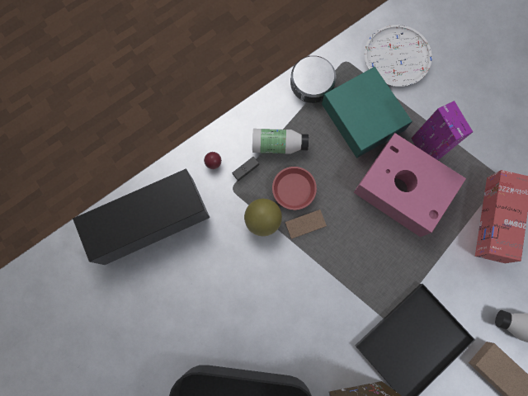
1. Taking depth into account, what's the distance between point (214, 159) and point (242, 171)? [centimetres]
about 5.6 centimetres
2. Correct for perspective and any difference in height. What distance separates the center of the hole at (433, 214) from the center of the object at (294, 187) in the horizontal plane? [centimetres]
about 24.1 centimetres
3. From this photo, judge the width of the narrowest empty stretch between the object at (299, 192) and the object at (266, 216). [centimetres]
about 1.0 centimetres
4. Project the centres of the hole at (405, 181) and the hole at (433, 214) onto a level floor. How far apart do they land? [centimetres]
about 7.3 centimetres
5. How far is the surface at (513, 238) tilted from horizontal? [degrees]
about 0 deg
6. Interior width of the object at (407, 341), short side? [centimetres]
about 12.3 centimetres
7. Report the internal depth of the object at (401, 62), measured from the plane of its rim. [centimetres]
about 0.7 centimetres
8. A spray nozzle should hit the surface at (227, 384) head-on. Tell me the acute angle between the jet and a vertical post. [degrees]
about 0 deg
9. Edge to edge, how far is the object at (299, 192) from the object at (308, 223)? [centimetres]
about 1.5 centimetres
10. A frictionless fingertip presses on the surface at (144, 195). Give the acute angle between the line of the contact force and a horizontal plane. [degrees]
about 90 deg
